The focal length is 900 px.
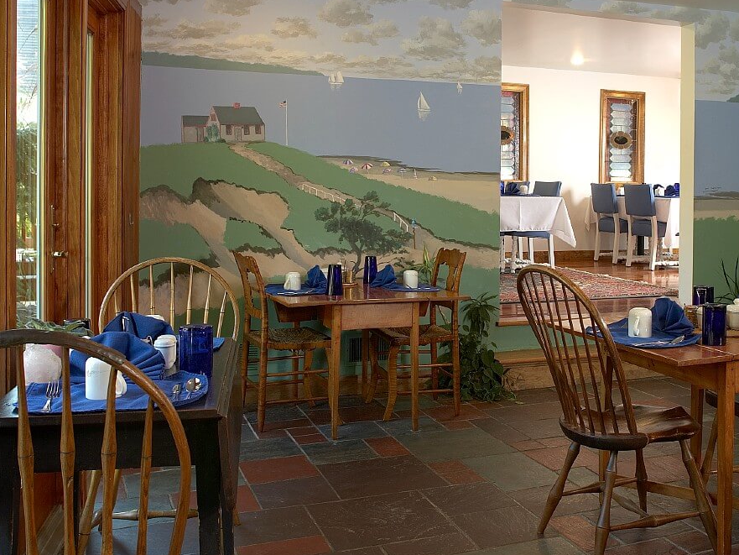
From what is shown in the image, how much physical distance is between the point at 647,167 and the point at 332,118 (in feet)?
23.1

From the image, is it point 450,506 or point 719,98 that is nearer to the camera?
point 450,506

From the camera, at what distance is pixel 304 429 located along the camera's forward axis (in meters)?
4.51

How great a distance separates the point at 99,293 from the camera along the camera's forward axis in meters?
4.19

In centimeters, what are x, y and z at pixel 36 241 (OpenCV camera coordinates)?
(-115, -13, 329)

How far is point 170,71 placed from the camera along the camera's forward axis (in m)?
5.03

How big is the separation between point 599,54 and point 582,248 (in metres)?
2.70

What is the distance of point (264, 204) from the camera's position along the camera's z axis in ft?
17.0

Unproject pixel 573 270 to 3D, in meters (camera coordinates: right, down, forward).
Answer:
(2.25, -0.07, 9.79)

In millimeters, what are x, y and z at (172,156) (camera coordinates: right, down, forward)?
(-1069, -661, 5072)

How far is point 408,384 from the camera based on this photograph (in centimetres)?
527

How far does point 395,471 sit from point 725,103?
372 centimetres

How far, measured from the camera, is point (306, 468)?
388 cm

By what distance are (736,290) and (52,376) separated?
16.3ft

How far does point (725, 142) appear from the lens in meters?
5.96

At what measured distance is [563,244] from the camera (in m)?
10.9

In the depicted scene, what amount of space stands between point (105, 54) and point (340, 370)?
6.54ft

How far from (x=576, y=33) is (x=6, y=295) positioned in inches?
252

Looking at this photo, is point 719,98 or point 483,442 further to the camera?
point 719,98

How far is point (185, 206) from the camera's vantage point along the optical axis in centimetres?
511

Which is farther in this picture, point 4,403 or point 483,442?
point 483,442

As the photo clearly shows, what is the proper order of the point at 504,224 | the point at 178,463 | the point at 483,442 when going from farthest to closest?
1. the point at 504,224
2. the point at 483,442
3. the point at 178,463

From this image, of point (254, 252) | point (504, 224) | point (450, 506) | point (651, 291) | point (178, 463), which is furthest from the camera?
point (504, 224)
